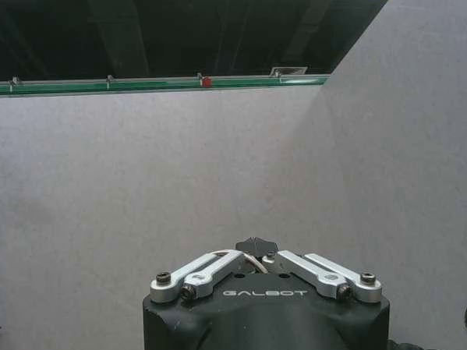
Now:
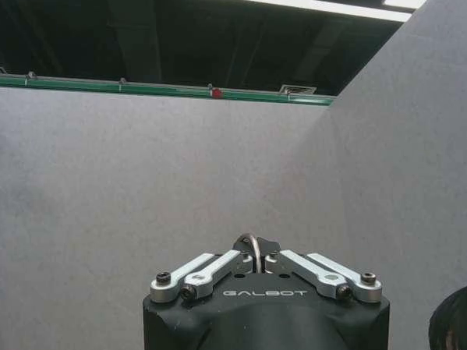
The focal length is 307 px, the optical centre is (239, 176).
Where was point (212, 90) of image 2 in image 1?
[202, 79]
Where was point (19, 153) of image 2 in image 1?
[11, 164]
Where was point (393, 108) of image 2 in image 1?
[388, 84]
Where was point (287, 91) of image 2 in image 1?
[278, 73]
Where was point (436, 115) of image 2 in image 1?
[433, 88]
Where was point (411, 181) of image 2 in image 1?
[411, 157]
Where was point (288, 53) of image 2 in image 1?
[276, 34]
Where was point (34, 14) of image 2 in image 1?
[11, 16]
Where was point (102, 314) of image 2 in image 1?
[113, 317]
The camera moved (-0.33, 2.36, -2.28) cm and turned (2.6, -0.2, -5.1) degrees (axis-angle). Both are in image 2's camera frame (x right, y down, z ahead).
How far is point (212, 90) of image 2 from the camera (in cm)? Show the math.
Match in image 1: (202, 79)
Lens distortion: small
Without the rotation = (202, 79) rotated by (-2.6, 0.2, 5.1) degrees = (212, 91)
Shift in y = 91 - 90 = 1 px, too small to triangulate
Depth by eye: about 358.2 cm
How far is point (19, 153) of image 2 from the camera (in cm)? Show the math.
Match in image 1: (11, 164)
Lens distortion: small
Without the rotation = (11, 164) rotated by (-2.6, 0.2, 5.1) degrees = (15, 158)
Shift in y = 158 - 153 = 5 px, too small to triangulate
Depth by eye: about 145.1 cm
